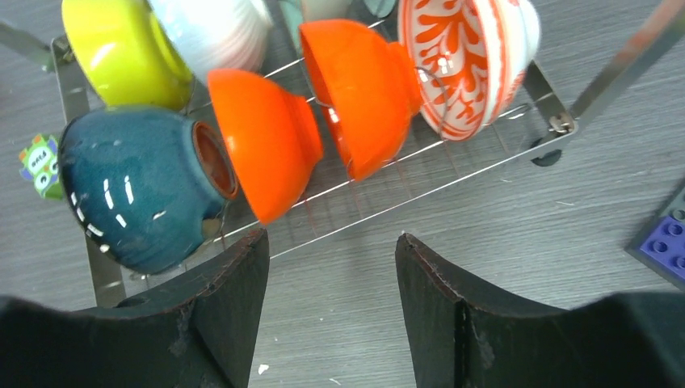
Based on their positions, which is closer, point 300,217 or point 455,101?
point 455,101

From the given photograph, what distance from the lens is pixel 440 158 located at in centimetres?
30.7

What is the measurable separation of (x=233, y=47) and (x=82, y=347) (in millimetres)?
245

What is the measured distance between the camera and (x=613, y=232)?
0.877 feet

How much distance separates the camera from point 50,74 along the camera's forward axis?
0.433m

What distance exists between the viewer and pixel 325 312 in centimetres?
30.1

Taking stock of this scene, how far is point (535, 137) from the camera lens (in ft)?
0.962

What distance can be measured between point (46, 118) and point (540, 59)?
0.544 meters

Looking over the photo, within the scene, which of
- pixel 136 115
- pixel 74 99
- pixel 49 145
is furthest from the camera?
pixel 49 145

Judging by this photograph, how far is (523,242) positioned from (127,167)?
0.286 meters

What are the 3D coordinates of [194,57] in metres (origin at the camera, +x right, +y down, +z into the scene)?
(-0.101, -0.098, 0.242)

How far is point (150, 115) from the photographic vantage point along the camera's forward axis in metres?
0.218

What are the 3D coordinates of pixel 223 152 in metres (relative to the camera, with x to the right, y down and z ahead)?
(-0.088, -0.035, 0.266)

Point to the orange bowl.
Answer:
(258, 137)

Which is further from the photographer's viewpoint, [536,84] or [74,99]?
[74,99]

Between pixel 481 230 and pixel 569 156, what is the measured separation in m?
0.095

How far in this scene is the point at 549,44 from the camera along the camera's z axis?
30.7 cm

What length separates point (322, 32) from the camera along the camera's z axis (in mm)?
199
